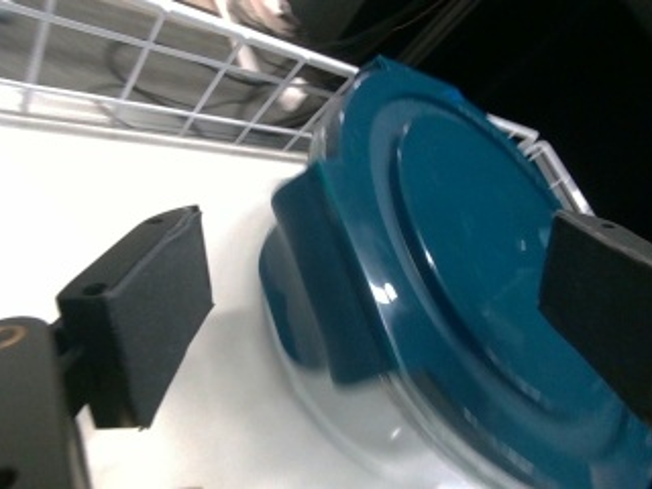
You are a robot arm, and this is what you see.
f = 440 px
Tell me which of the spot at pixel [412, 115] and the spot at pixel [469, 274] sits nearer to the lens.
The spot at pixel [469, 274]
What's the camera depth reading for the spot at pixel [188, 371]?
0.131 metres
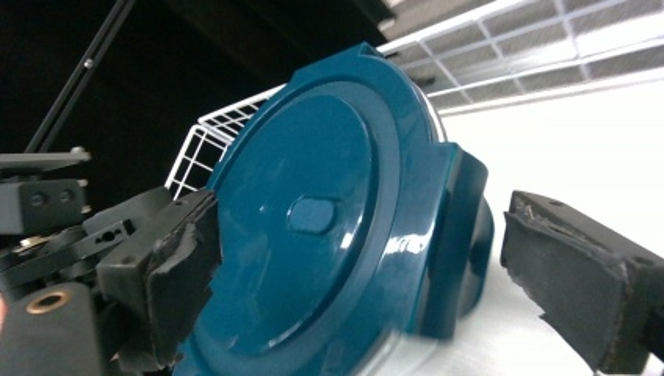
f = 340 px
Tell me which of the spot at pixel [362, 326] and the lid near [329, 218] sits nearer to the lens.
The spot at pixel [362, 326]
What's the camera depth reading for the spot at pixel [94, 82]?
0.970 metres
